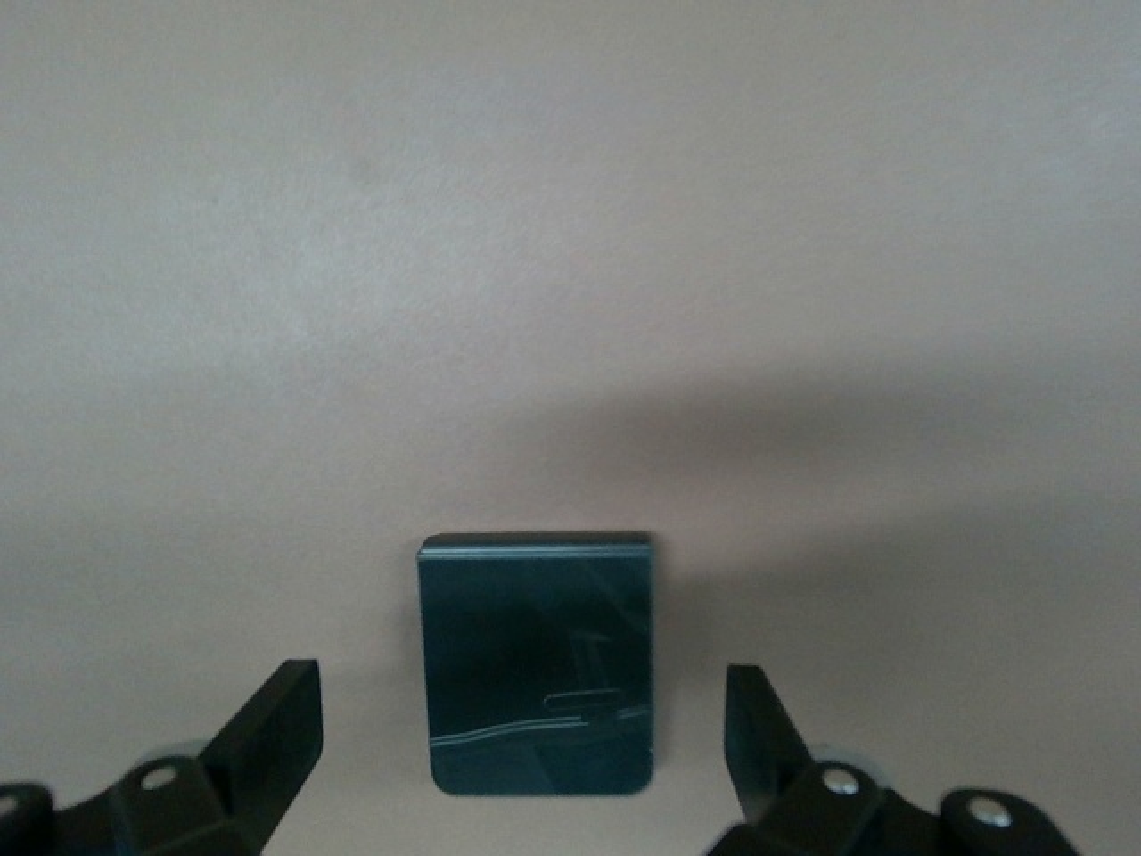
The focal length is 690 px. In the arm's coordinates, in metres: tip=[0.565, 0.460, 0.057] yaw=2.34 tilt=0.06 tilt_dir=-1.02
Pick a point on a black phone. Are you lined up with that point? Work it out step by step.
Black phone: at (539, 662)
Going straight down, the gripper lands at: (545, 616)
Error right in the picture: about -0.002 m
Error up in the picture: about -0.015 m
Picture right, in the arm's axes = (cos(yaw), sin(yaw)) = (cos(2.34), sin(2.34)) = (-0.696, 0.718)
Picture up, in the arm's axes = (-sin(yaw), cos(yaw)) = (-0.718, -0.696)
Move = error right * picture right + error up * picture up = -0.002 * (-0.696, 0.718) + (-0.015) * (-0.718, -0.696) = (0.012, 0.009) m
New position = tip + move = (0.565, 0.460) + (0.012, 0.009) = (0.577, 0.469) m
Length of the move = sqrt(0.012^2 + 0.009^2) = 0.015 m
Lined up (within 0.02 m)? 0.015 < 0.02, so yes
